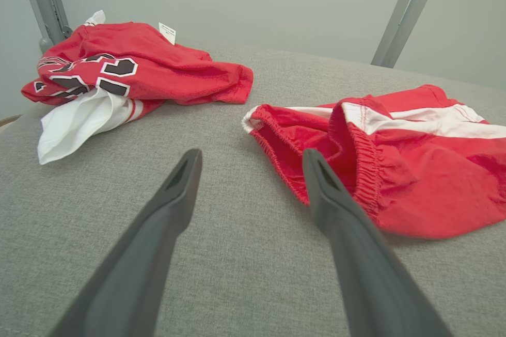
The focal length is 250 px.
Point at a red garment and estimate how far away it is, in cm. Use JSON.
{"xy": [119, 57], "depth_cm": 26.8}
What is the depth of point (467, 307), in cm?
17.6
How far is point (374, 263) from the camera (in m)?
0.062
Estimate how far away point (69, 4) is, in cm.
74.4
